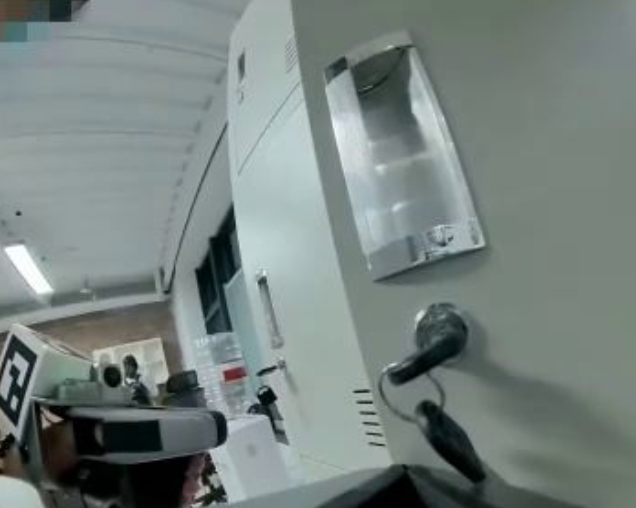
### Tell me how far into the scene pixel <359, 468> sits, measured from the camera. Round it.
Estimated at 0.24 m.

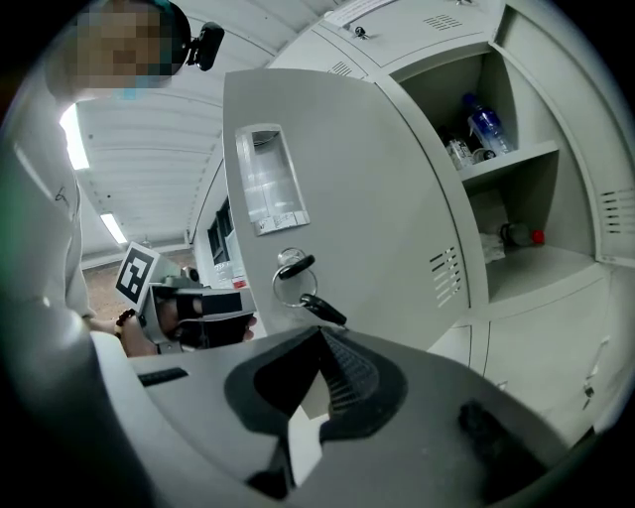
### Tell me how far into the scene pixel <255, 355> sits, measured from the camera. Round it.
Estimated at 0.06 m.

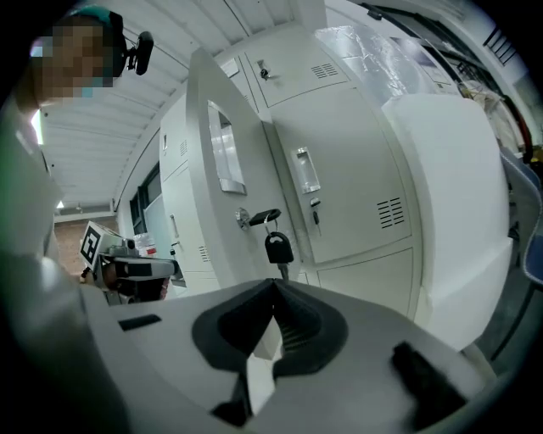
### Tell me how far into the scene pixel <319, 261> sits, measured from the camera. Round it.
Estimated at 0.29 m.

